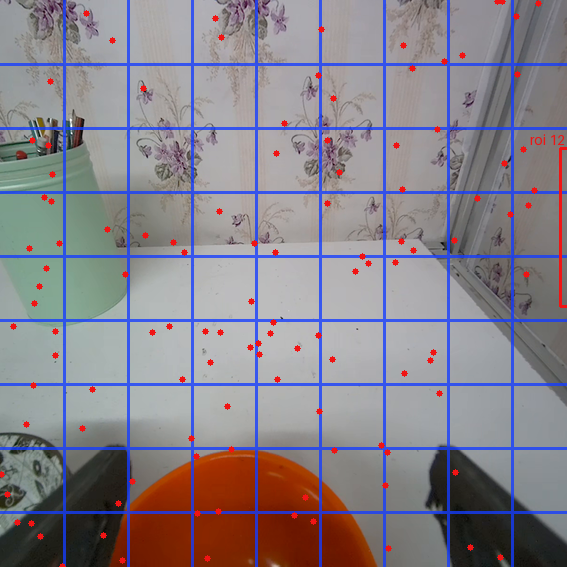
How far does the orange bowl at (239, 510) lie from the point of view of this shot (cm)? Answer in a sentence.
From where the picture was taken, the orange bowl at (239, 510) is about 15.7 cm away.

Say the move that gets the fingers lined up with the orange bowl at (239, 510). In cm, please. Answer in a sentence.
Relative to where the gripper currently aims, the orange bowl at (239, 510) lies 1.7 cm to the left and 7.6 cm down.

